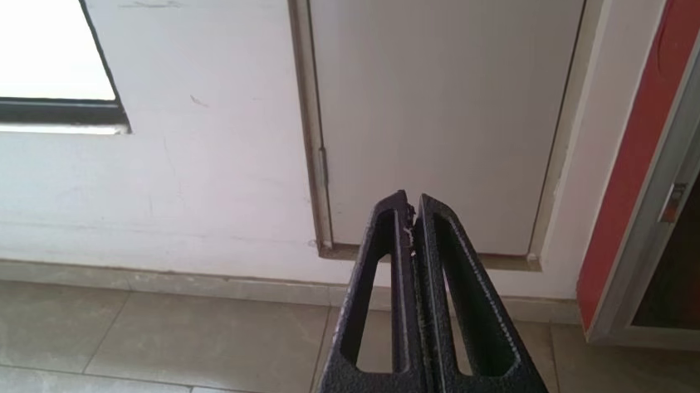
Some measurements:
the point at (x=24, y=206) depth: 149 cm
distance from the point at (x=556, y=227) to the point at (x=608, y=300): 21 cm
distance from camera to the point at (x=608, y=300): 111 cm
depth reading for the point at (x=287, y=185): 130 cm
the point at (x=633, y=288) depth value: 108 cm
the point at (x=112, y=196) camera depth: 141 cm
